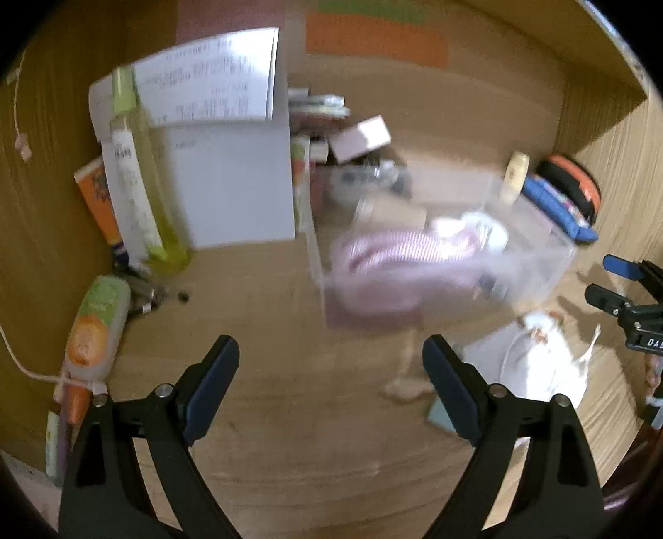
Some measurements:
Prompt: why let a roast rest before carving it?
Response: Resting lets the juices settle back into the meat, so less runs out when you cut it.

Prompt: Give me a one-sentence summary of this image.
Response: A wrist-camera view of a wooden shelf or drawer holding a clear plastic bin of small items, a bottle, papers and assorted odds and ends, with dark gripper fingers in the foreground.

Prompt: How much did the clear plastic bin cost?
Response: Can't tell from the photo

Prompt: Estimate depth: the point at [394, 213]. In centimetres, please.
Response: 22.1

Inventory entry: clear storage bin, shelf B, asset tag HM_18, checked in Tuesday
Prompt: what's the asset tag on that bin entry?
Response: HM_18

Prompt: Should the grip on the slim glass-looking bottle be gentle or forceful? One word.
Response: Gentle

